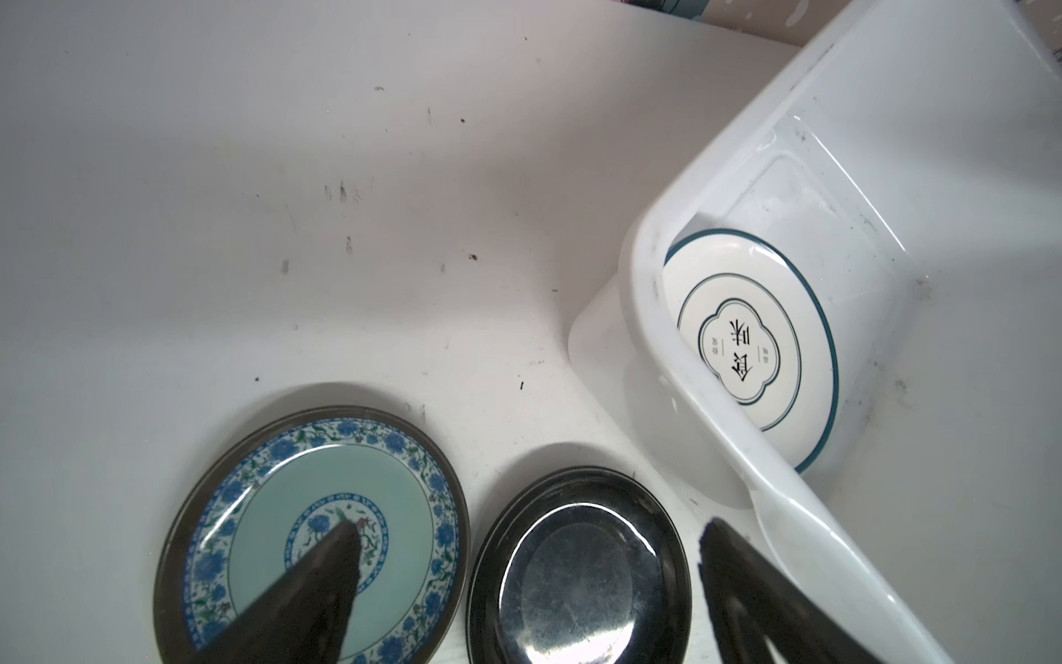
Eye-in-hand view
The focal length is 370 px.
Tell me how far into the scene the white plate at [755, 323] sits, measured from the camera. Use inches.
12.2

